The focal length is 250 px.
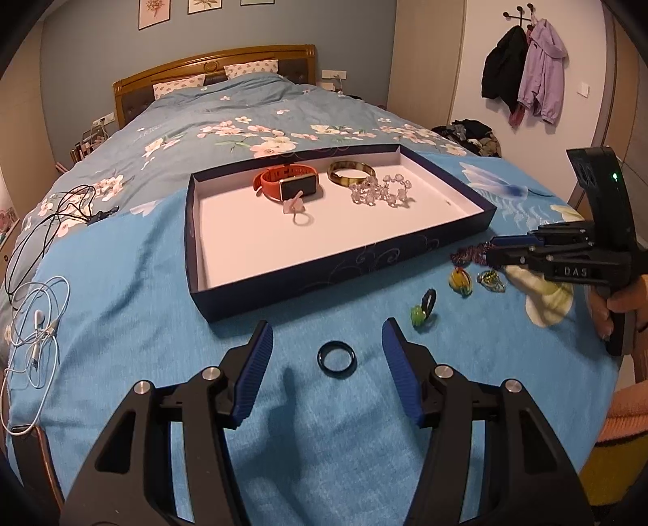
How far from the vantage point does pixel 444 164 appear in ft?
1.23

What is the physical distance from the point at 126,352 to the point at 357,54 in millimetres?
2712

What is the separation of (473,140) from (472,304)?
1668 mm

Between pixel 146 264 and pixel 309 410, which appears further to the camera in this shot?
pixel 146 264

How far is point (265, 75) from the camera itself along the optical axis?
1.46 metres

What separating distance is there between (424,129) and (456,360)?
1055 mm

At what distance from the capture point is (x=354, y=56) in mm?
1819

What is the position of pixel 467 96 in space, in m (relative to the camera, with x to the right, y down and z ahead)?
(1.092, -1.283, 1.398)

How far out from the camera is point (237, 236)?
8.46 inches

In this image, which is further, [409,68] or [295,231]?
[409,68]

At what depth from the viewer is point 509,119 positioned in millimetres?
1133

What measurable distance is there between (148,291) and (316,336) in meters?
0.14

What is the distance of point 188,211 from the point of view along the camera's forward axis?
0.631ft

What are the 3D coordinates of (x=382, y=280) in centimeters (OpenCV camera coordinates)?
(4.2, 1.5, 18.8)

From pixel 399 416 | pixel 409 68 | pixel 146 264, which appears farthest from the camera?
pixel 409 68

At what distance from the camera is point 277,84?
1.44m

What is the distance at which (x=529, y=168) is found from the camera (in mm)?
1157

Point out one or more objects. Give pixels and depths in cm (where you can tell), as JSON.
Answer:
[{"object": "amber bangle", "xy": [351, 173]}, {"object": "dark blue tray", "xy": [284, 279], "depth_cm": 15.4}, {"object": "clear bead bracelet", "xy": [381, 191]}, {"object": "black ring", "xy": [337, 359]}, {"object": "blue blanket", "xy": [122, 283], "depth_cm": 16.0}, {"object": "small pink ring", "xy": [298, 206]}]
